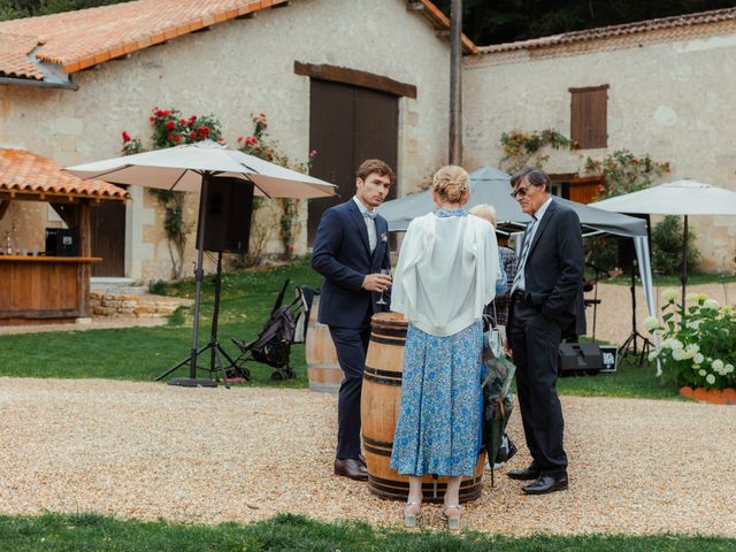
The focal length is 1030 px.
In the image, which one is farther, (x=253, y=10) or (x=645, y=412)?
(x=253, y=10)

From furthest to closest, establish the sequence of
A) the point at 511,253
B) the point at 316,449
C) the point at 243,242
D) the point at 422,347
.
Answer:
the point at 243,242 → the point at 511,253 → the point at 316,449 → the point at 422,347

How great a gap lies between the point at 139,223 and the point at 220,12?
14.3 feet

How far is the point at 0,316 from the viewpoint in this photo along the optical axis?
50.5 ft

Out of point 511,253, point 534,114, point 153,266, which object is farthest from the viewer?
point 534,114

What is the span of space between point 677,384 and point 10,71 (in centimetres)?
1230

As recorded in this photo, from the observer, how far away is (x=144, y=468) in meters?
5.55

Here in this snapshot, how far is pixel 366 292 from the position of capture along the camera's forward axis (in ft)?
17.8

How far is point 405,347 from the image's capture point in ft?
15.7

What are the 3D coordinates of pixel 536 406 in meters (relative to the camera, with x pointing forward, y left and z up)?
(5.31, -0.87, -0.67)

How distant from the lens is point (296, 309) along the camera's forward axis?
1120 centimetres

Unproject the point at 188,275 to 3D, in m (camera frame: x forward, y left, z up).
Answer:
(19.91, 3.48, 0.01)

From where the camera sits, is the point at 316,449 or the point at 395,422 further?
the point at 316,449

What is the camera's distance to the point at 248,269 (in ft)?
68.2

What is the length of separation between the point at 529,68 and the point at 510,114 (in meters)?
1.18

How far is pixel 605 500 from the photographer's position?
5203 mm

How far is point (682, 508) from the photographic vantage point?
509 centimetres

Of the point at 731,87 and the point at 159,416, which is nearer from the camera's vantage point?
the point at 159,416

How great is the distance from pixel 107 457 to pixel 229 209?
12.8ft

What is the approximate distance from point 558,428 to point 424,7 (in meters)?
20.1

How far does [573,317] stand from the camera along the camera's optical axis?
5.30m

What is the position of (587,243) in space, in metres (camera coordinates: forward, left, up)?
(22.06, -4.69, 0.70)

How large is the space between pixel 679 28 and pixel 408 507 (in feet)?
63.8
